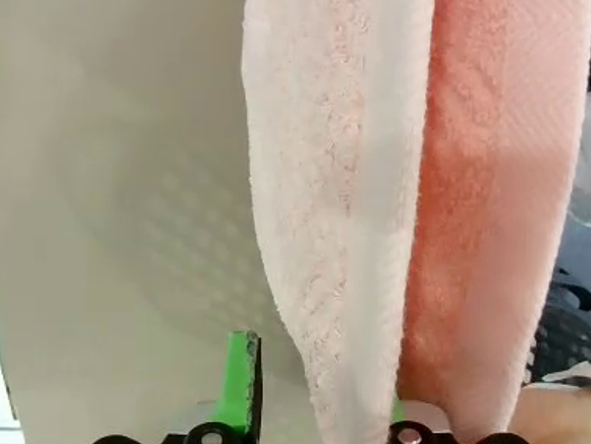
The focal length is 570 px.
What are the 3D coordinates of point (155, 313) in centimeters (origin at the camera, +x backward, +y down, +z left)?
(-53.0, 8.9, 13.5)

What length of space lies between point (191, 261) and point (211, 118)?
13.6 cm

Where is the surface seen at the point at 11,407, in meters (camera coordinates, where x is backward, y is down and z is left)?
(-0.672, 0.253, 0.386)

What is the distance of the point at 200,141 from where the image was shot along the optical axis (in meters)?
0.499

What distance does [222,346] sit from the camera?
550 millimetres

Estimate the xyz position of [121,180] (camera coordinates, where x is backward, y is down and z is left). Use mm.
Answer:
(-494, -38, 158)

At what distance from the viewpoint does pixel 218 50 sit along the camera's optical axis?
1.584 feet

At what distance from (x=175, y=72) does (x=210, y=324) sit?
242 mm

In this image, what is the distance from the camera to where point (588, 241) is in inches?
65.55

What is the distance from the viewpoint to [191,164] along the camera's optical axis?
502 mm

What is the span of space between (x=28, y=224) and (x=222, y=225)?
18.5 cm

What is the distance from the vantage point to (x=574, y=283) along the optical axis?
61.93 inches

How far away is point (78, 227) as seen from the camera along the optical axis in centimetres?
49.7

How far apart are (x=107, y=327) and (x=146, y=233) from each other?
0.343 ft

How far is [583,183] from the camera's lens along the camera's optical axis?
56.2 centimetres

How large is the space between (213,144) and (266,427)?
0.307 m

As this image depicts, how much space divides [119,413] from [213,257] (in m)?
0.200

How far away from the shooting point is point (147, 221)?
1.665ft
